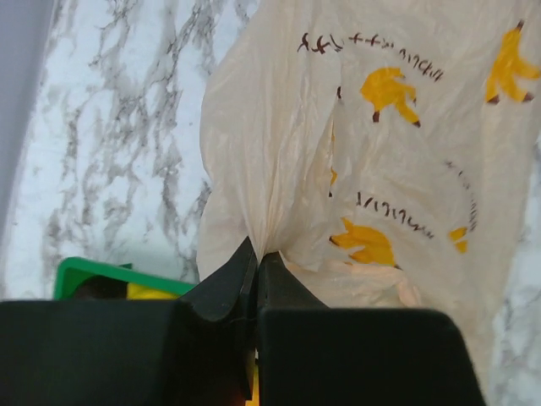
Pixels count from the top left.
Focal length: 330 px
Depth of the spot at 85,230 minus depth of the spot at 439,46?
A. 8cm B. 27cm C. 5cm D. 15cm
D.

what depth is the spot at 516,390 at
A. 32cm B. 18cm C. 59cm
A.

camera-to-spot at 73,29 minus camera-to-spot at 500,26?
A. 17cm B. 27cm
A.

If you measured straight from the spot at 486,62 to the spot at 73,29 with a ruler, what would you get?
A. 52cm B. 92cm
A.

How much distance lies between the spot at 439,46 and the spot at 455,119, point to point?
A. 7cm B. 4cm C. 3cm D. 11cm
A.

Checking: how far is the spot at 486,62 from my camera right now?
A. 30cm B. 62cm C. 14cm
A.

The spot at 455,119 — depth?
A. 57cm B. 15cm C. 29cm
C.

